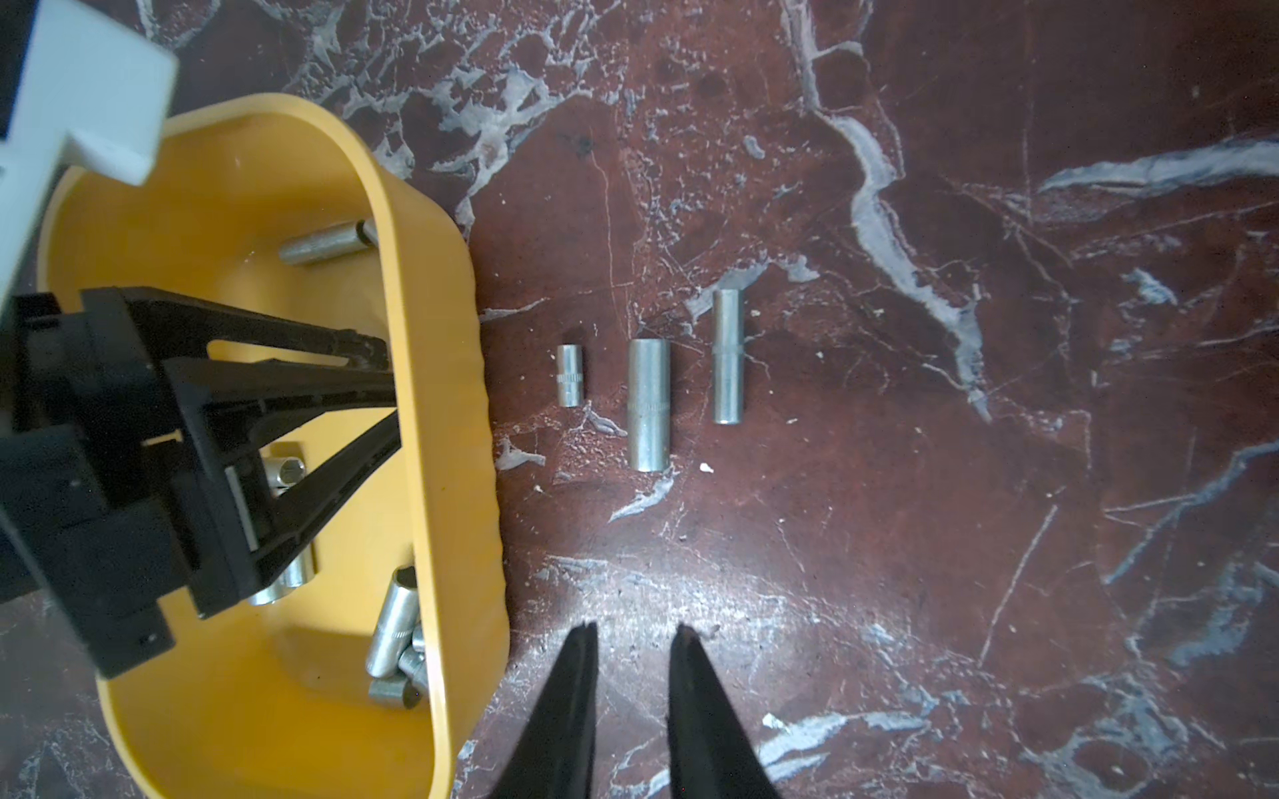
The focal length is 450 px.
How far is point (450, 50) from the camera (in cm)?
19.7
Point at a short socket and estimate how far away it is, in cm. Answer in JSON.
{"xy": [570, 389], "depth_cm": 18.6}
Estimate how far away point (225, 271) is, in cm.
22.2
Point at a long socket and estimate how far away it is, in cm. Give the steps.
Pixel: (650, 351)
Endpoints: (648, 339), (648, 471)
Size in the image = 471 − 339 = 132 px
Physical size ≈ 4.8 cm
Depth = focal length × physical size / size in the image = 450 × 4.8 / 132 = 16.4 cm
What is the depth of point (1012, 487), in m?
0.16
